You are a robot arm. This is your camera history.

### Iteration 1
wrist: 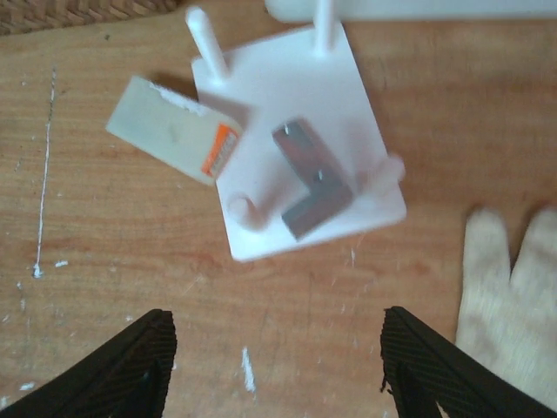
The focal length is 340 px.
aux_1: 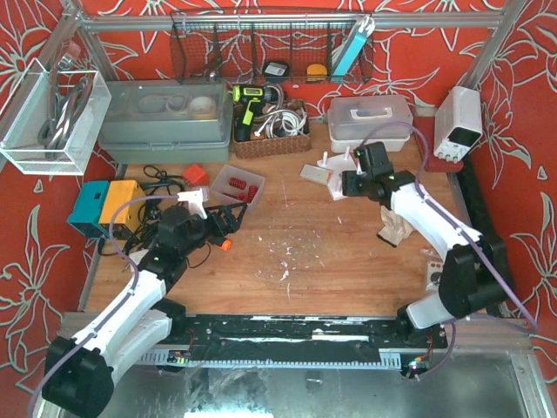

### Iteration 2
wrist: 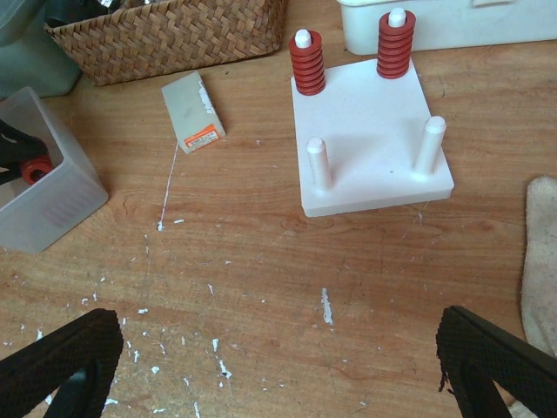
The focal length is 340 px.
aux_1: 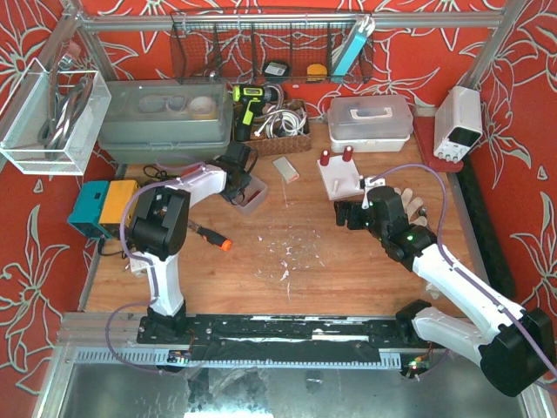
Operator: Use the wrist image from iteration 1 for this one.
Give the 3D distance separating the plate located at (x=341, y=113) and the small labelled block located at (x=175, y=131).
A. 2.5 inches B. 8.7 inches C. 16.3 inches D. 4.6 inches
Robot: D
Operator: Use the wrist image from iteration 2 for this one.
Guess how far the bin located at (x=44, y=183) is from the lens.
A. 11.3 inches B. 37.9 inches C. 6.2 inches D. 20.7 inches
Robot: A
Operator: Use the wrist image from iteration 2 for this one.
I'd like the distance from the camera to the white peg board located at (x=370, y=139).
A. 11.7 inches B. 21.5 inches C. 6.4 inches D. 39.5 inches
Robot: A
